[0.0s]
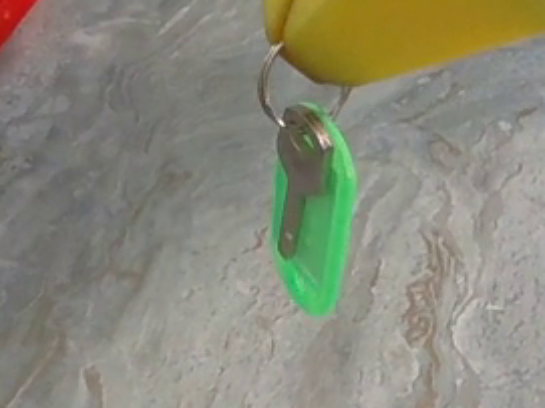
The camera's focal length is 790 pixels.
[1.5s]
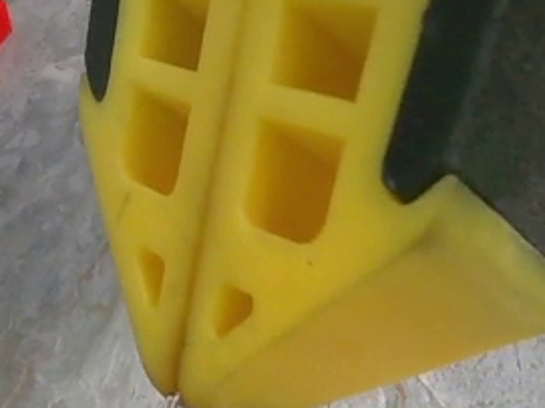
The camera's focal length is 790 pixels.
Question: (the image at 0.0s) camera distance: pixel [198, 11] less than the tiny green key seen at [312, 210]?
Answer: no

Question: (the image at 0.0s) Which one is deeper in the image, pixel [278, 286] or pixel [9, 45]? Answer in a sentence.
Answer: I think pixel [9, 45].

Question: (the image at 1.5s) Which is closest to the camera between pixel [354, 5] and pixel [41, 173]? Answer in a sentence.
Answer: Pretty sure it's pixel [354, 5].

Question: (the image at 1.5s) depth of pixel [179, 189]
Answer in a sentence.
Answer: Pixel [179, 189] sits about 81 millimetres away.

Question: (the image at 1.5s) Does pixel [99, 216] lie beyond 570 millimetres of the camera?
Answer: no

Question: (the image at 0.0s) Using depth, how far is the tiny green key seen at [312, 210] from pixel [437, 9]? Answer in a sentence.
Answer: It comes to 39 millimetres.

